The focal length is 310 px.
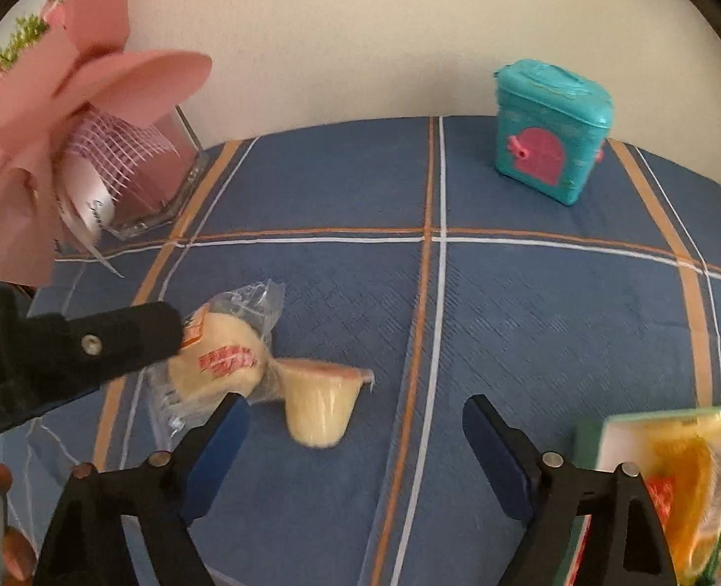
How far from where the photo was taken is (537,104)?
0.452ft

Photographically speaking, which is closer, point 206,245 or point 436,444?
point 436,444

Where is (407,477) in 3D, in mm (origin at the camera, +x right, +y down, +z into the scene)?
(23, 88, 126)

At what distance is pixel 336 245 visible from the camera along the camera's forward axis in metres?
0.197

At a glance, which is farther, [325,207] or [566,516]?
[325,207]

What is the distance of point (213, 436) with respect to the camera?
0.074 meters

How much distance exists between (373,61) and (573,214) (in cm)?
22.0

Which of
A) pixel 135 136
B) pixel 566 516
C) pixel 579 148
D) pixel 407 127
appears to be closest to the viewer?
pixel 566 516

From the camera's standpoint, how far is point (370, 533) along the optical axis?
11.4 cm

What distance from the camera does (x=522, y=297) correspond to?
0.509 feet

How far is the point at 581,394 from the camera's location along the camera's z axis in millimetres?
123

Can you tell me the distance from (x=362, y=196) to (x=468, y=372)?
0.468 ft

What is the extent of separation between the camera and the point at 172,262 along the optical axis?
228 mm

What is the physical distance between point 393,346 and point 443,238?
76 mm

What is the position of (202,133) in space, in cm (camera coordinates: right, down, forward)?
(-19.5, -20.3, 30.5)

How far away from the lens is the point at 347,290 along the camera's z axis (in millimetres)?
179

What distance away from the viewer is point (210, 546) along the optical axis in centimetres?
11.5

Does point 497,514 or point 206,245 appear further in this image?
point 206,245

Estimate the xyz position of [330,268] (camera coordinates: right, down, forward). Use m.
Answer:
(-0.019, -0.015, 0.189)

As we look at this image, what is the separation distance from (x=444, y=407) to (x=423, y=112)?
27.2cm

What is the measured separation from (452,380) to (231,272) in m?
0.163

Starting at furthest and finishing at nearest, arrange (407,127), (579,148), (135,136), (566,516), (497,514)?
(407,127), (135,136), (579,148), (497,514), (566,516)

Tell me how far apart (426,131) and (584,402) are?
0.252 m
